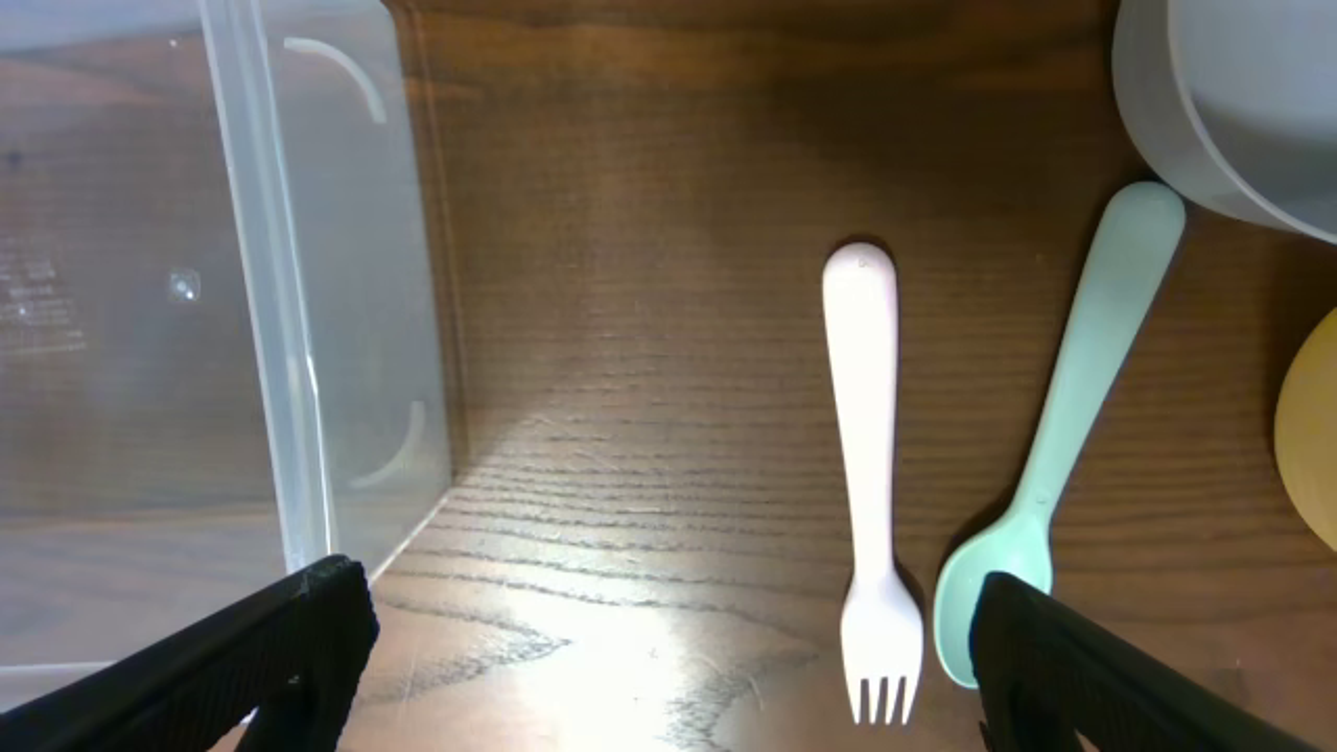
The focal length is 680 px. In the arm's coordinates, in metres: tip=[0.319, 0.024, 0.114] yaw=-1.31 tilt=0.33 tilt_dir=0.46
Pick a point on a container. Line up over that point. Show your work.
Container: pixel (224, 439)
Spot straight below the gripper: (691, 437)
Error right in the image ≈ -0.164 m
Error up in the image ≈ -0.004 m
Image right, in the arm's axes = (cos(yaw), sin(yaw)) = (cos(-1.31), sin(-1.31)) = (0.258, -0.966)
Image up, in the arm's axes = (-sin(yaw), cos(yaw)) = (0.966, 0.258)
Move = error right × image right + error up × image up = -0.164 × (0.258, -0.966) + (-0.004) × (0.966, 0.258) = (-0.046, 0.157) m
Goal = tip + move = (0.319, 0.024) + (-0.046, 0.157) = (0.273, 0.181) m
Length of the move = √((-0.046)² + 0.157²) = 0.164 m
Already lined up (within 0.02 m)? 0.164 ≥ 0.02, so no
